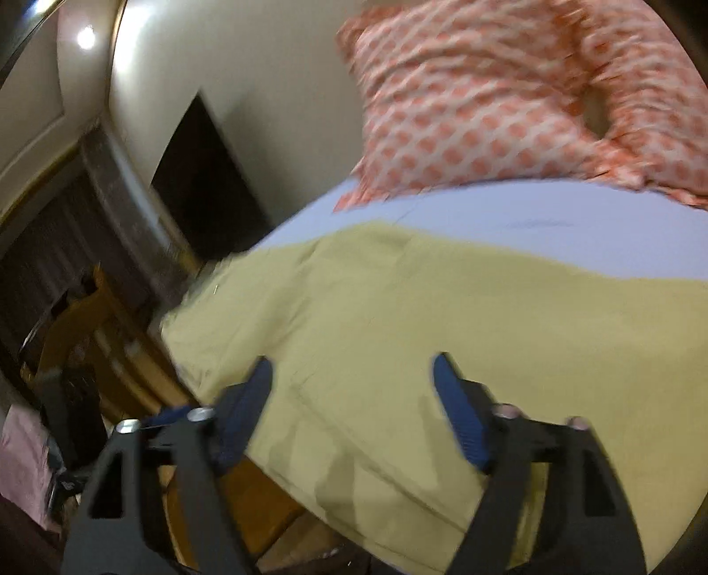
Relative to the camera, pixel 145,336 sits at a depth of 47.1 cm.
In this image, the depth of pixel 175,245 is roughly 258.5 cm.
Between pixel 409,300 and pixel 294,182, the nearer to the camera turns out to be pixel 409,300.
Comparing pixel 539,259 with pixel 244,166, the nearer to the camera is pixel 539,259.
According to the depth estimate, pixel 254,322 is 28.8 cm from the camera.
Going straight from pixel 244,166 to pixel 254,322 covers 93.4 cm.
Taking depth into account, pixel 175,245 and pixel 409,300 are 318.3 cm apart.
